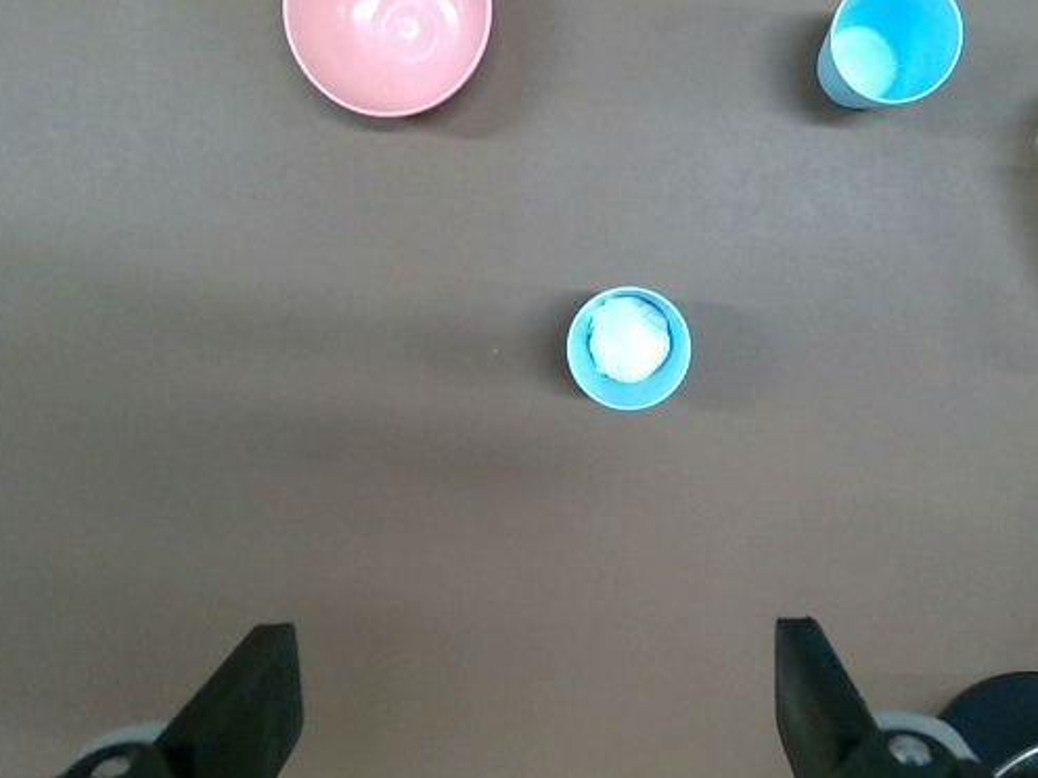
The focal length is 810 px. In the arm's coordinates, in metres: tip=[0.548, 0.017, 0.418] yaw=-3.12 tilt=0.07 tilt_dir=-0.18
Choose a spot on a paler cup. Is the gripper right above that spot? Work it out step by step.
Paler cup: at (626, 350)
Where the gripper would land: (612, 363)
Error right in the image ≈ 0.010 m
Error up in the image ≈ 0.010 m
Image right, in the arm's axes = (cos(yaw), sin(yaw)) = (cos(-3.12), sin(-3.12)) = (-1.000, -0.022)
Image up, in the arm's axes = (-sin(yaw), cos(yaw)) = (0.022, -1.000)
Move = error right × image right + error up × image up = 0.010 × (-1.000, -0.022) + 0.010 × (0.022, -1.000) = (-0.010, -0.010) m
Goal = tip + move = (0.548, 0.017) + (-0.010, -0.010) = (0.538, 0.007) m
Length of the move = √((-0.010)² + (-0.010)²) = 0.014 m
Lined up (within 0.02 m)? 0.014 < 0.02, so yes
